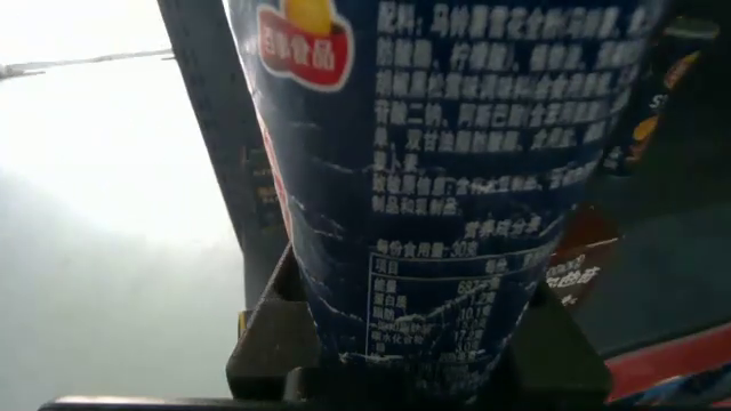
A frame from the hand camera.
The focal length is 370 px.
I'd like the distance from the camera to the point at (x=640, y=230). (in mm) Format: JSON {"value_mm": 483}
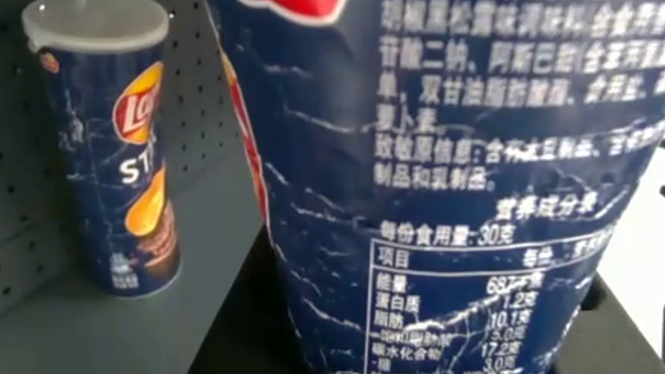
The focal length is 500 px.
I'd like the distance from the camera to the point at (x=38, y=296). (in mm) Format: JSON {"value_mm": 346}
